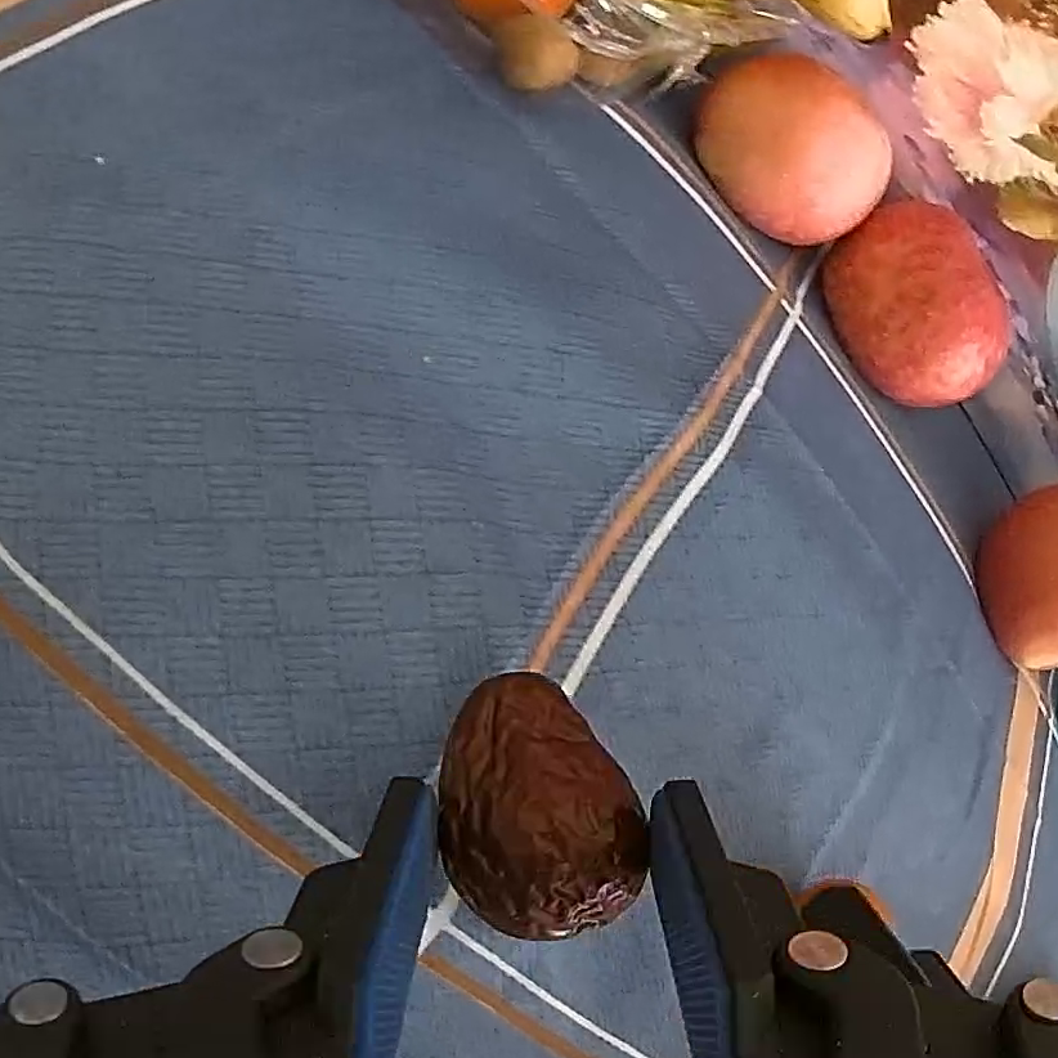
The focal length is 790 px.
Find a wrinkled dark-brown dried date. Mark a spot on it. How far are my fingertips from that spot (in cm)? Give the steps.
Where the fingertips would meet: at (530, 793), depth ≈ 13.1 cm
Wrinkled dark-brown dried date: at (541, 823), depth ≈ 11.8 cm
Forward = object depth - fingertip depth = 11.8 - 13.1 = -1.3 cm
Right of the fingertips ≈ 0.2 cm
Down from the fingertips ≈ 0.1 cm
Distance = sqrt(forward^2 + right^2 + down^2) = sqrt((-1.3)^2 + 0.2^2 + 0.1^2) = 1.3 cm
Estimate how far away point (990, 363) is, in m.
0.25
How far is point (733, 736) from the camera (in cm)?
19.6
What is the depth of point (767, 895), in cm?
9.0
